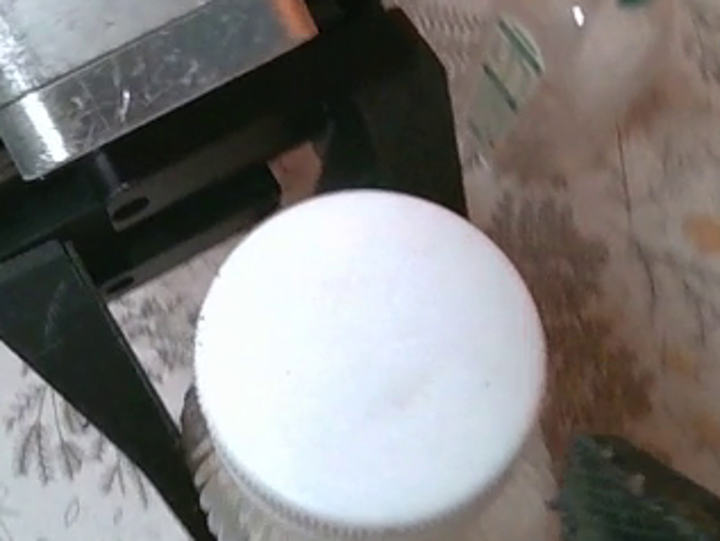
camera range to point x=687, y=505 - 80 millimetres
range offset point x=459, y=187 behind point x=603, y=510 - 80 millimetres
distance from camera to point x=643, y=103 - 458 millimetres
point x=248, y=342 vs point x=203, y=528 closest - point x=248, y=342
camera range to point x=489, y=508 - 102 millimetres
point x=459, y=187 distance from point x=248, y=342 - 85 millimetres
